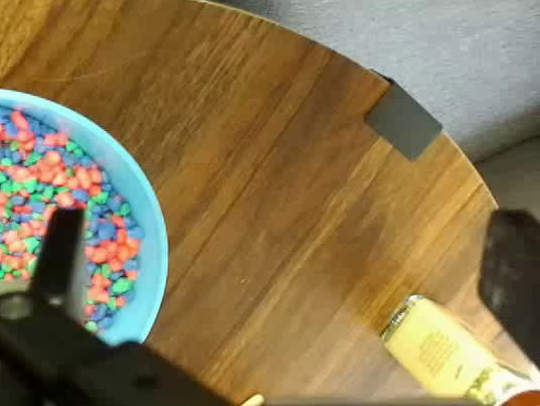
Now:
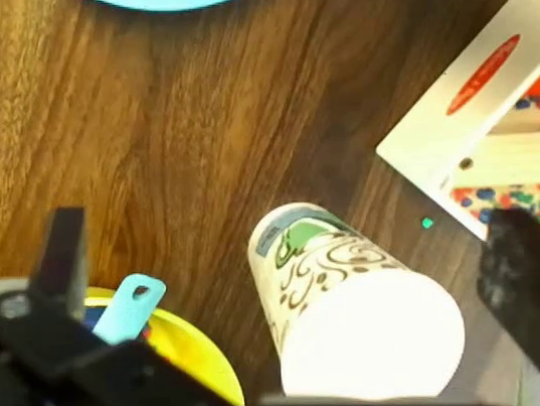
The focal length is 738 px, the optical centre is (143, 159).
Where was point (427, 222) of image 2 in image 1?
out of view
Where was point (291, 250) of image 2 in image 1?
out of view
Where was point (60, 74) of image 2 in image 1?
out of view
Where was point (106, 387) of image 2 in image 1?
on the gripper
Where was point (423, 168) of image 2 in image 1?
out of view
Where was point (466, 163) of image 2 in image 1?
out of view
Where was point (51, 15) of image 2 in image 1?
out of view
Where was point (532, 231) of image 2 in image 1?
on the gripper
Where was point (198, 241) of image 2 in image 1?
out of view
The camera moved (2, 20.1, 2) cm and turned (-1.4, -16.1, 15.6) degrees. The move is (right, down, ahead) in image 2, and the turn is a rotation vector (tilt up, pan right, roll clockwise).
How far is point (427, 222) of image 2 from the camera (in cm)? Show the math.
In image 1: out of view, so can't triangulate
Depth ~ 46.3 cm
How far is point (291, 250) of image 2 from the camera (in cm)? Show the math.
In image 1: out of view, so can't triangulate
Depth ~ 39.1 cm
